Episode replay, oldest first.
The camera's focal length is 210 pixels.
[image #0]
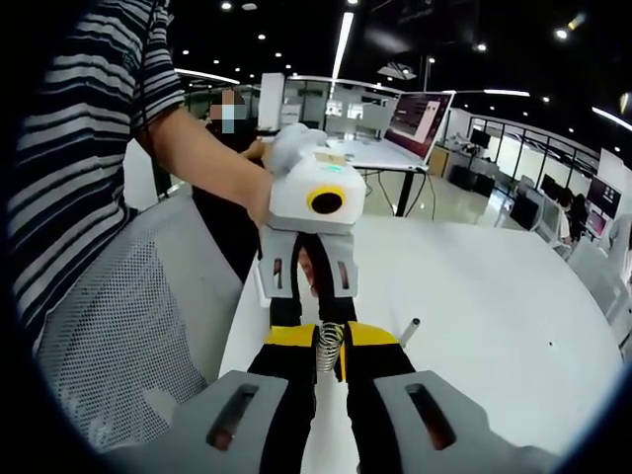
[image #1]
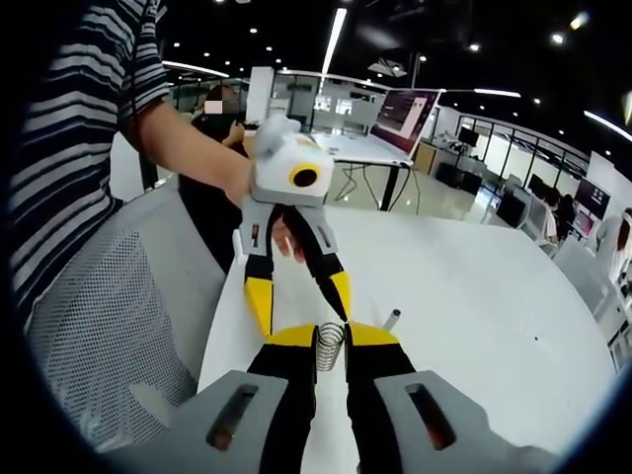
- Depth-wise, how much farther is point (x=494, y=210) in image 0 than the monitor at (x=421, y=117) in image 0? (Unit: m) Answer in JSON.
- {"estimate_m": 2.70}
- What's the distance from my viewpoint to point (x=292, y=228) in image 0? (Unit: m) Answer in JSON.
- {"estimate_m": 0.18}
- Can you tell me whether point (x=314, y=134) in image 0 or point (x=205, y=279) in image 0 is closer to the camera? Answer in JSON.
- {"estimate": "point (x=314, y=134) in image 0"}
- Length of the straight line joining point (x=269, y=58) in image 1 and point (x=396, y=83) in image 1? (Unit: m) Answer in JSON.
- {"estimate_m": 3.33}
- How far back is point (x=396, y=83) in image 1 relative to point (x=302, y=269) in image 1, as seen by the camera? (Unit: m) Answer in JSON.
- {"estimate_m": 3.84}
